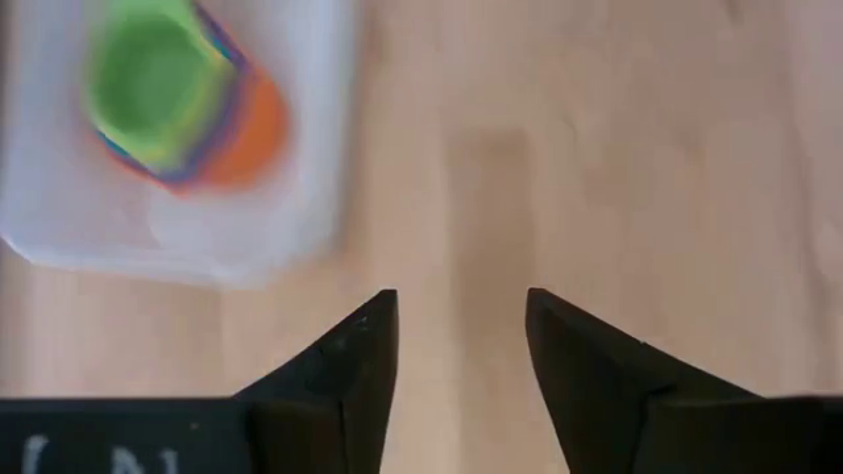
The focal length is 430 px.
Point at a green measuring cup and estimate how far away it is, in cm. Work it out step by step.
Position in the image: (160, 71)
Edge pixels: (99, 35), (213, 117)
Size in the image = √((213 - 99)² + (117 - 35)²) = 140 px
Physical size ≈ 6.3 cm
Distance = focal length × physical size / size in the image = 430 × 6.3 / 140 = 19.4 cm
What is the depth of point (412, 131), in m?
0.25
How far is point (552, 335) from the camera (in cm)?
8.8
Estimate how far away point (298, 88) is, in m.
0.26
